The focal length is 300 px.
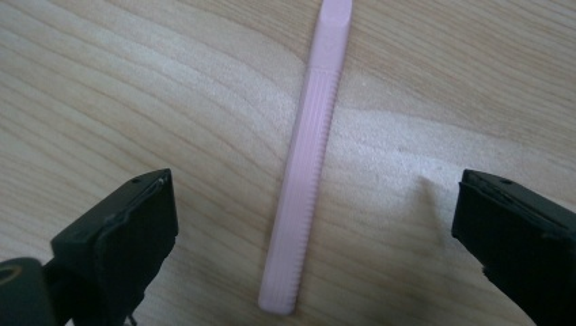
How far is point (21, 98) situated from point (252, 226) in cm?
10.7

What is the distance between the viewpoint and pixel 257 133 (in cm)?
11.1

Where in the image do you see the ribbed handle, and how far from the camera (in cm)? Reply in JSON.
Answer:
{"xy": [309, 178], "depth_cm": 10.2}

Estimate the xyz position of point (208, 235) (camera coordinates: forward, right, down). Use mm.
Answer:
(108, -29, 26)

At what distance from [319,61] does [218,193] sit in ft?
0.20

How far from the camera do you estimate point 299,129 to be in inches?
4.14

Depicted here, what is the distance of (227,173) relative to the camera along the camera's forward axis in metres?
0.11

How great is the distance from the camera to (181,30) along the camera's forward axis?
11.7cm

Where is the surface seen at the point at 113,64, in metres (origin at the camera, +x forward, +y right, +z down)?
(0.117, -0.069, -0.040)

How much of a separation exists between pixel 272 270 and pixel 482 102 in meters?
0.10

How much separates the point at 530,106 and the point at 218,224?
12.3 cm

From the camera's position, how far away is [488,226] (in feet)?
0.24

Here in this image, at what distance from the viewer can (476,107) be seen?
0.11 m

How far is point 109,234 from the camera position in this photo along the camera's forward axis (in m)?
0.06

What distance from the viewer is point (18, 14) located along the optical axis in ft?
0.40
